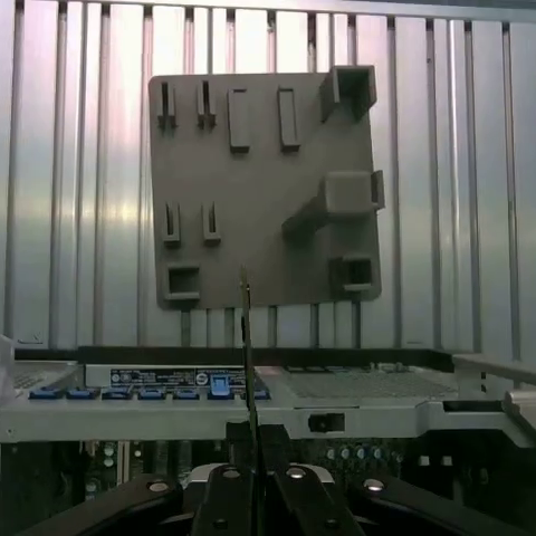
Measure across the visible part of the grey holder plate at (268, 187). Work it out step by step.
Actual size ≈ 21.3 cm
Edges: (262, 75), (273, 304)
Size in pixels = sqrt((273 - 262)^2 + (304 - 75)^2) = 229 px
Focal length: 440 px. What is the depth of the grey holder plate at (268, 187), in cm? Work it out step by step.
Distance = focal length * actual size / size in pixels = 440 * 21.3 / 229 = 40.9 cm
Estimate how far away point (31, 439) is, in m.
0.23
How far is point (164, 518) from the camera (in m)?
0.10
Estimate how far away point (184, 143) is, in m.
0.41
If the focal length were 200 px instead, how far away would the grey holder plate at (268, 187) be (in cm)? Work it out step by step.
Distance = focal length * actual size / size in pixels = 200 * 21.3 / 229 = 18.6 cm
